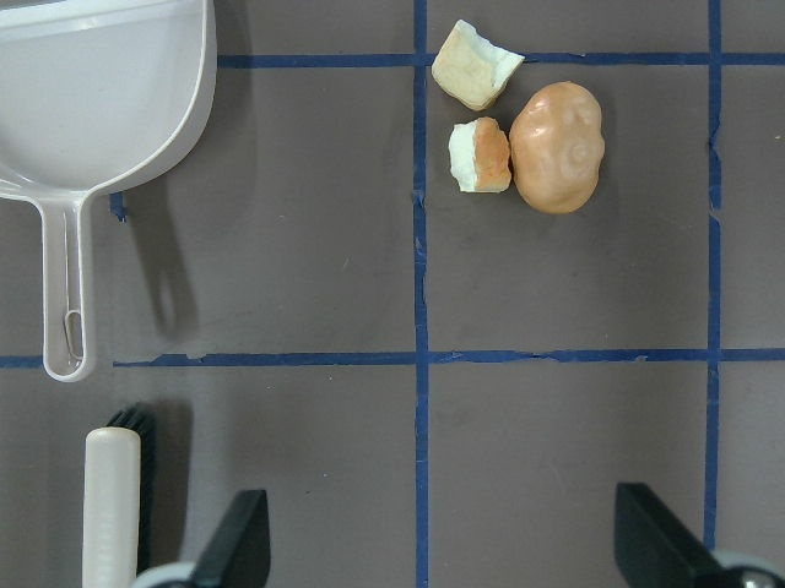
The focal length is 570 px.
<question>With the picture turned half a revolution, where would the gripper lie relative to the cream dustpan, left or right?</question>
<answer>left</answer>
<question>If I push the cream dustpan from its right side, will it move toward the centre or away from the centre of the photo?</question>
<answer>away from the centre</answer>
